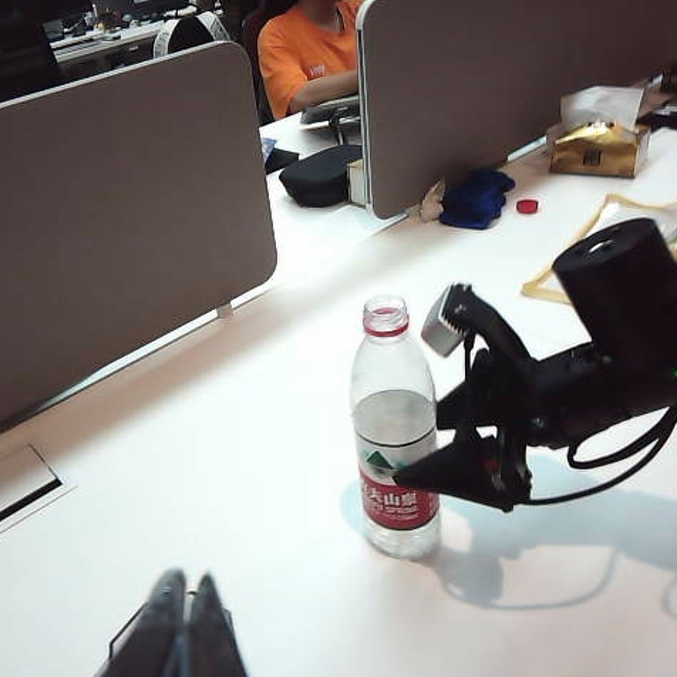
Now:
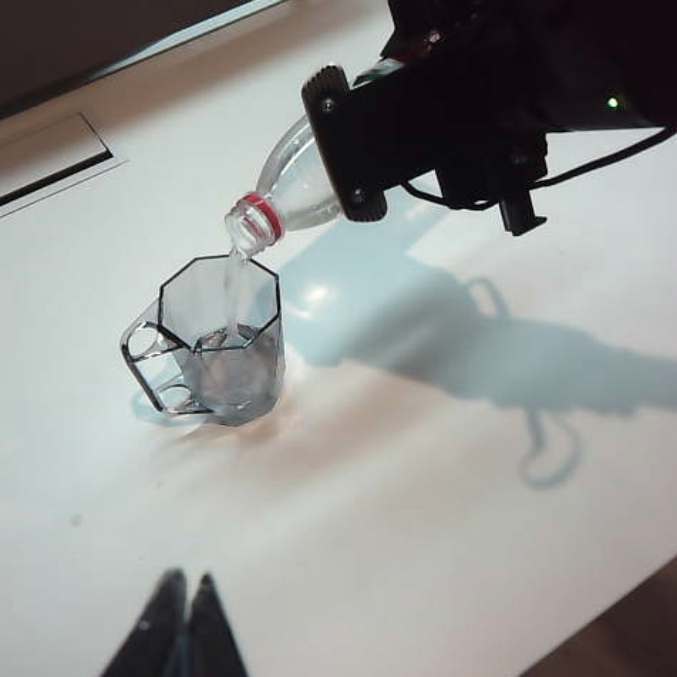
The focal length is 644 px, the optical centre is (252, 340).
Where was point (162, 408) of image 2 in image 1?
out of view
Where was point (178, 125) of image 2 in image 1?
[126, 443]
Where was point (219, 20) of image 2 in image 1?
[158, 343]
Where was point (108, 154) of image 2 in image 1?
[57, 482]
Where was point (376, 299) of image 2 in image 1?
[335, 603]
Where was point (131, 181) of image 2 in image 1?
[82, 505]
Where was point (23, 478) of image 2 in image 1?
out of view
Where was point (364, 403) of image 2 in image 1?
out of view
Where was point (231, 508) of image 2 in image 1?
out of view
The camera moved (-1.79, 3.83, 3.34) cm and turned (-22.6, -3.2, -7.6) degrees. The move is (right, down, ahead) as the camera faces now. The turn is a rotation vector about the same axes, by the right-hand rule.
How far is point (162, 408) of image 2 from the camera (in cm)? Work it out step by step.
In image 1: out of view, so can't triangulate
Depth by eye: about 46.0 cm
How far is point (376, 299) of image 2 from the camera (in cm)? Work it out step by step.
In image 1: (335, 603)
Lens distortion: small
Corrected for the turn = (335, 603) rotated by (22.6, 3.2, 7.6) degrees = (347, 347)
Parallax in y = 347 - 299 = 48 px
Pixels from centre = 347 - 340 = 7 px
Depth = (focal length * move down - pixels from centre * move ahead) / parallax = (644 * 3.83 - 7 * 3.34) / 48 = (2466.52 - 23.38) / 48 = 2443.14 / 48 = 50.9 cm
